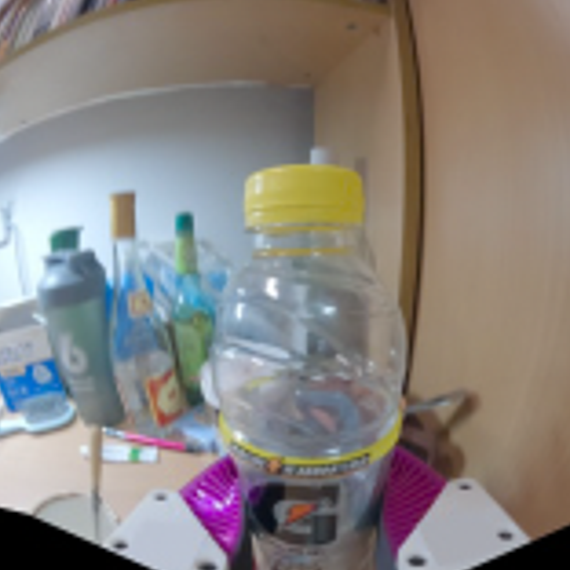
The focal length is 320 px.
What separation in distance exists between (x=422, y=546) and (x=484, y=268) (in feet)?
0.635

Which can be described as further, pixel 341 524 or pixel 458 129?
pixel 458 129

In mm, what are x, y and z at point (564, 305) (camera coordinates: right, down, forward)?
(155, 7, 126)

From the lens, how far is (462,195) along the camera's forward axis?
20.9cm

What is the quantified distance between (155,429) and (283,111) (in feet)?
1.877

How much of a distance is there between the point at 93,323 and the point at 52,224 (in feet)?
1.194

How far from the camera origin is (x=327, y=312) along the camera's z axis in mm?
78

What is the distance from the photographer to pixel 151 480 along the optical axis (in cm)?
26.5

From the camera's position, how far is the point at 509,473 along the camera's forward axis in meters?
0.155

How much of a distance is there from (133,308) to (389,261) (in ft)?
0.885

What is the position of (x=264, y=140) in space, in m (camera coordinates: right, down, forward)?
(-0.042, -0.276, 0.565)

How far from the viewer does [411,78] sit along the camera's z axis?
232 mm

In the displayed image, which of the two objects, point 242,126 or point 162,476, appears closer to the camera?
point 162,476

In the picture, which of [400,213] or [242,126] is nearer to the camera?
[400,213]

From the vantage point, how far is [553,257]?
5.24 inches

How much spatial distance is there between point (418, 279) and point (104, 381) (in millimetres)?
373

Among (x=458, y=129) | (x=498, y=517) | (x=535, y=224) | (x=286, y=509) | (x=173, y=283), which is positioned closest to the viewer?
(x=498, y=517)

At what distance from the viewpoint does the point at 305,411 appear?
0.247 ft

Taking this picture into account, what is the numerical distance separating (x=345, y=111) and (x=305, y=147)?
0.756 ft

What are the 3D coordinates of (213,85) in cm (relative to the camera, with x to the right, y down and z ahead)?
(-14.3, -38.4, 51.2)

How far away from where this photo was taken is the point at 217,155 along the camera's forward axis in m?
0.555

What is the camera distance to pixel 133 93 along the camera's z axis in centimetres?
44.7

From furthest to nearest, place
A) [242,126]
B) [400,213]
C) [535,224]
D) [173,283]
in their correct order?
[242,126], [173,283], [400,213], [535,224]
